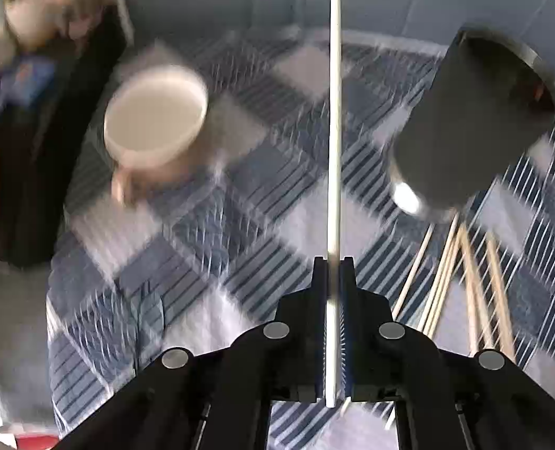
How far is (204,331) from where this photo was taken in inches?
10.49

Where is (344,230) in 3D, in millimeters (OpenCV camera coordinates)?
(63, 5, 301)

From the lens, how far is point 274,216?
304 millimetres

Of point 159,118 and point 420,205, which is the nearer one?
point 159,118

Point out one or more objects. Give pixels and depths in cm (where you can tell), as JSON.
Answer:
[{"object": "checked tablecloth", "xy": [226, 223], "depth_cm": 30.0}, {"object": "pale chopstick", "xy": [335, 119]}, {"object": "black metal cup", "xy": [476, 124], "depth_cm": 19.1}, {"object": "beige mug", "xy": [155, 124], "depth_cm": 27.2}]

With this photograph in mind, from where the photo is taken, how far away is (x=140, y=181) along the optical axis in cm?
28.5

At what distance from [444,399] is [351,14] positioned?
17.29 inches

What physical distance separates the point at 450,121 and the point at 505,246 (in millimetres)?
186

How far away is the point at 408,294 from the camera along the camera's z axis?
0.921 ft

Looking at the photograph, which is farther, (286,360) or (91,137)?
(91,137)

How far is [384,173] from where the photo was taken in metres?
0.323

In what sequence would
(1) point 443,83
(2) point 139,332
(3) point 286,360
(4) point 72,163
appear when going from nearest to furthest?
1. (3) point 286,360
2. (1) point 443,83
3. (2) point 139,332
4. (4) point 72,163

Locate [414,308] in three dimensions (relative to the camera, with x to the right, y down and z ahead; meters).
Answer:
(0.125, 0.081, 0.276)

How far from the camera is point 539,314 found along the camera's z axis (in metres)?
0.269

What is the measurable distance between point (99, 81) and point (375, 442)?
1.618ft

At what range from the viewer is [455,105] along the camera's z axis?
0.198 metres

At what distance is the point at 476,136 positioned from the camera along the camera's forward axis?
199 mm

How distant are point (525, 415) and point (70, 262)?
1.149ft
